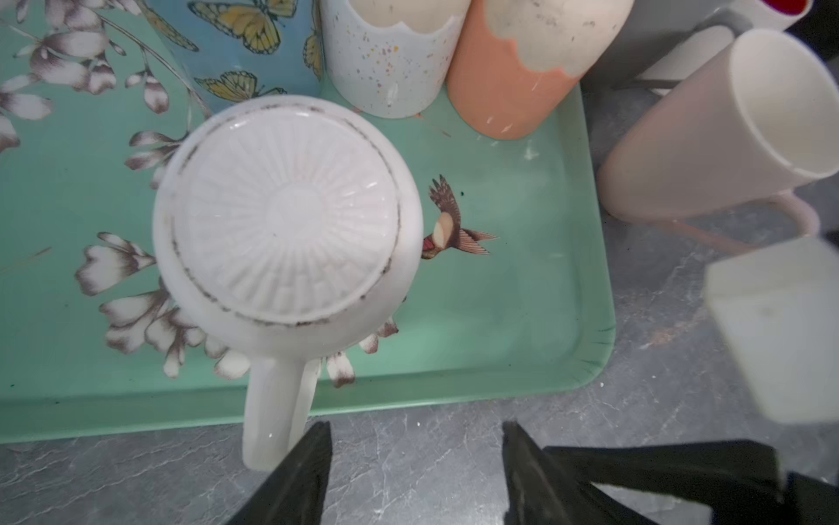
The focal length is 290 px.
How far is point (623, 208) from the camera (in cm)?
22.6
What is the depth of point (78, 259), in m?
0.159
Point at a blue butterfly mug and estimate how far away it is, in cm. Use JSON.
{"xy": [246, 48], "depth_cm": 14.0}
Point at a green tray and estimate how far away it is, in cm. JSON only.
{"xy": [505, 320], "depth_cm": 20.4}
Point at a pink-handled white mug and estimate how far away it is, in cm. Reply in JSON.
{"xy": [738, 137], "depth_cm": 14.6}
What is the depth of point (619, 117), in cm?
26.5
